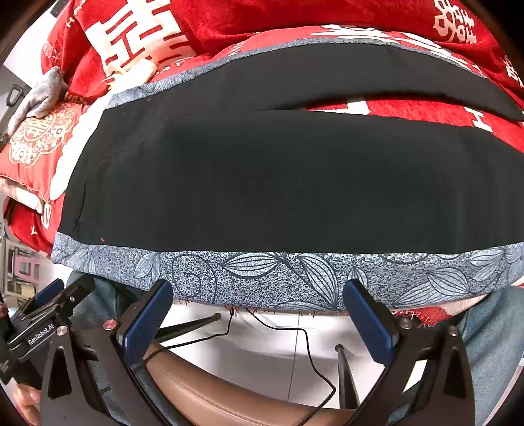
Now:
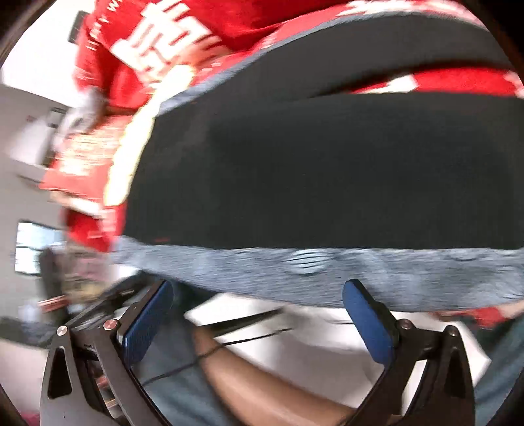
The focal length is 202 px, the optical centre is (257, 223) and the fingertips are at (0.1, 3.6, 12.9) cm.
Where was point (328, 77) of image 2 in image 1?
[291, 93]
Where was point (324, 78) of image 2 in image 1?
[286, 93]
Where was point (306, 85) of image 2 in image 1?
[266, 98]
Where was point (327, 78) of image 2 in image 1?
[289, 94]
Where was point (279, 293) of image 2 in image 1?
[228, 295]
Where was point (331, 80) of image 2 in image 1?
[292, 96]
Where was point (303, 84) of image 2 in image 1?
[261, 99]
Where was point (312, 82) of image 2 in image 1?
[273, 96]
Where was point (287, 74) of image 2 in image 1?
[248, 86]
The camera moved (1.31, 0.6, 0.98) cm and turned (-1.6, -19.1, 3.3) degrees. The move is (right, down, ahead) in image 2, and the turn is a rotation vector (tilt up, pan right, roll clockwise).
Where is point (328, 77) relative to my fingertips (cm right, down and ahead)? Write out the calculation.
Match in image 1: (291, 93)
Lens distortion: too large to triangulate
Depth by eye ~ 14.7 cm
Right of the camera ~ 6.8 cm
Down from the camera ~ -13.9 cm
From the fingertips = (right, down, depth) - fingertips = (6.8, -13.9, 14.7) - (0.1, 3.6, 12.9) = (6.7, -17.5, 1.8) cm
Between the fingers? no
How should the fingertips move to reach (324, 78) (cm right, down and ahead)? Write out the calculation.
Match in image 1: (286, 93)
Lens distortion: too large to triangulate
Depth by eye ~ 14.9 cm
Right of the camera ~ 6.4 cm
Down from the camera ~ -13.9 cm
From the fingertips = (right, down, depth) - fingertips = (6.4, -13.9, 14.9) - (0.1, 3.6, 12.9) = (6.3, -17.5, 2.0) cm
Between the fingers? no
